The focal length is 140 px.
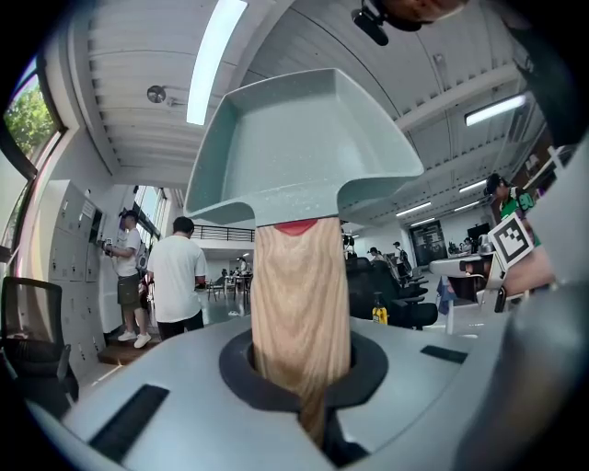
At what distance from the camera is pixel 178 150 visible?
158.2 centimetres

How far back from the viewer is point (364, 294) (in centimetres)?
132.7

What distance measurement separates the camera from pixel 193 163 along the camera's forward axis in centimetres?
194.2

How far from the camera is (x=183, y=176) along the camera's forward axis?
1.97 m

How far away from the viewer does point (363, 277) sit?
1.39 metres

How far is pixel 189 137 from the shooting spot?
143.5 cm

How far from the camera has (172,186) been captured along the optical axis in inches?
76.94

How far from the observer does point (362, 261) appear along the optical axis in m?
1.44
